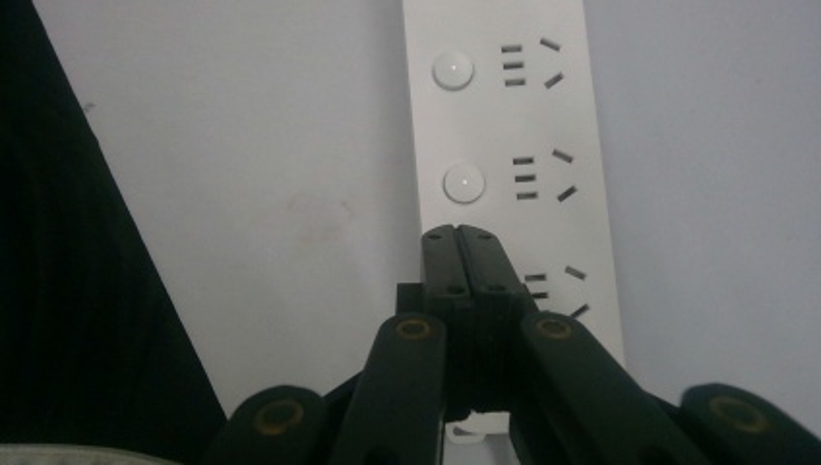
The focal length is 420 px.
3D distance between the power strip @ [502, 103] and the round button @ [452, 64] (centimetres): 2.3
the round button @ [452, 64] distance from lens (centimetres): 15.4
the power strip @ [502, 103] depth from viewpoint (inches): 6.0
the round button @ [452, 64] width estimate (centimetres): 1.4
